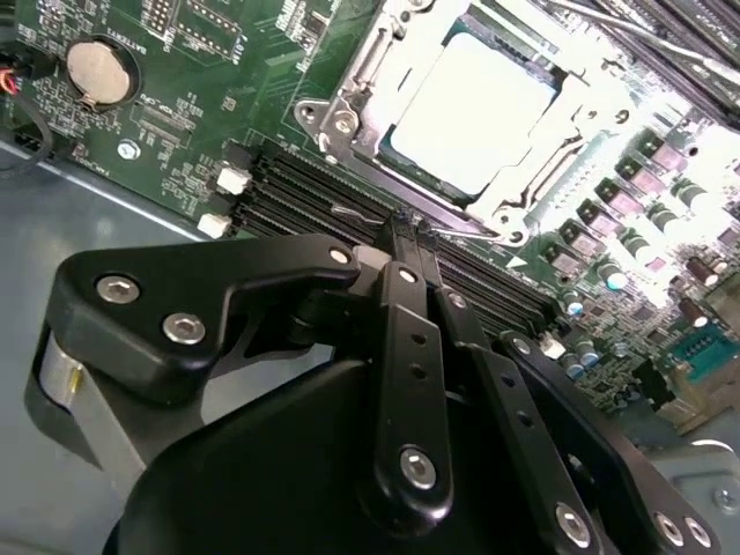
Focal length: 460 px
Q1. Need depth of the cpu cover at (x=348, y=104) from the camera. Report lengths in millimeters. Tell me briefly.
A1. The estimated depth of the cpu cover at (x=348, y=104) from the camera is 154 mm.

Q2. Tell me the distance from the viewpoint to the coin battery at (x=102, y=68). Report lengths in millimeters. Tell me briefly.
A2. The estimated depth of the coin battery at (x=102, y=68) from the camera is 150 mm.

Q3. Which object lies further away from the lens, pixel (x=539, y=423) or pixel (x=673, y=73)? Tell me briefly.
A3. Of the two, pixel (x=539, y=423) and pixel (x=673, y=73), the farther is pixel (x=673, y=73).

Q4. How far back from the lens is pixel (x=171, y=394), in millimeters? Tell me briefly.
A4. The distance from the camera to pixel (x=171, y=394) is 69 mm.

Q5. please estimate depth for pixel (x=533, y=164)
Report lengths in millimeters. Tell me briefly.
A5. In this image, the depth of pixel (x=533, y=164) is roughly 163 mm.

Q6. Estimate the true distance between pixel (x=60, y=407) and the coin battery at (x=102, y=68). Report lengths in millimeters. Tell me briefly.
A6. The 3D distance between pixel (x=60, y=407) and the coin battery at (x=102, y=68) comes to 122 mm.

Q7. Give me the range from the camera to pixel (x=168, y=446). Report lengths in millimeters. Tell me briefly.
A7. The estimated depth of pixel (x=168, y=446) from the camera is 61 mm.

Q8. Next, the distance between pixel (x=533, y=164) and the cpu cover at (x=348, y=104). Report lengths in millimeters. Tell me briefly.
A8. The estimated distance from the cpu cover at (x=348, y=104) to pixel (x=533, y=164) is 68 mm.

